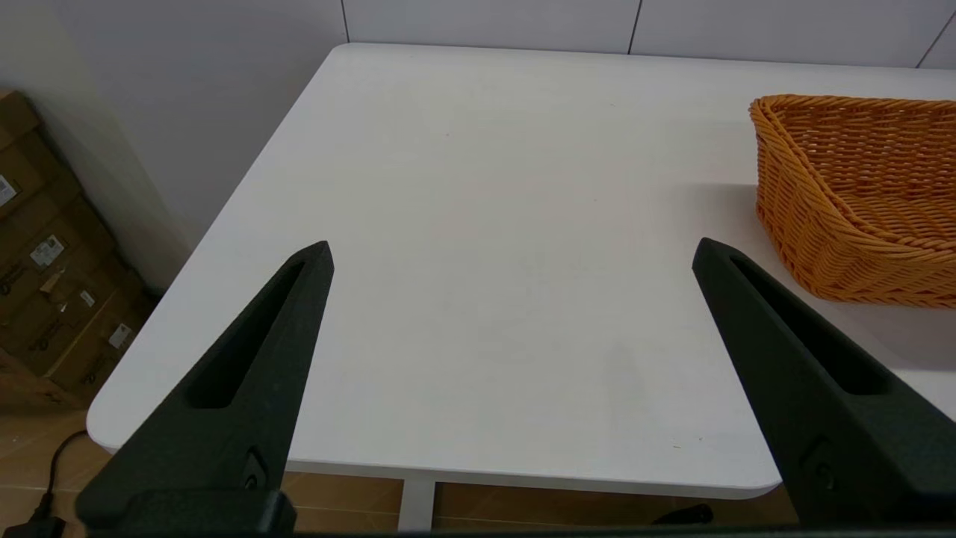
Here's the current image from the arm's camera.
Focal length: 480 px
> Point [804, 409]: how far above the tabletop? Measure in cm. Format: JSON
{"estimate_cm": 20}
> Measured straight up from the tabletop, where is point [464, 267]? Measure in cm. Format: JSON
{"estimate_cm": 0}
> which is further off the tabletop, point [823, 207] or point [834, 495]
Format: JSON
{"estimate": "point [834, 495]"}
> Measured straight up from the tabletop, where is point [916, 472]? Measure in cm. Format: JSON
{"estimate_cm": 21}
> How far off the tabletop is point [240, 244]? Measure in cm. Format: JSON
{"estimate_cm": 0}
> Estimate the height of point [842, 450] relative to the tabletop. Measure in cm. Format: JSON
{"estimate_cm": 20}
